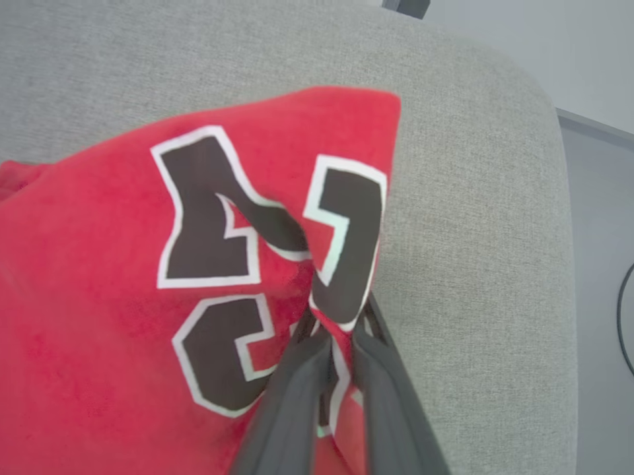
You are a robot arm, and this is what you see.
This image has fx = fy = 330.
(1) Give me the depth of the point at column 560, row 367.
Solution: About 21.8 cm.
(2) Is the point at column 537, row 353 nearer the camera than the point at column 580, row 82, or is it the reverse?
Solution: The point at column 537, row 353.
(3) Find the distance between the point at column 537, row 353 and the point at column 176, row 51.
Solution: About 32.6 cm.
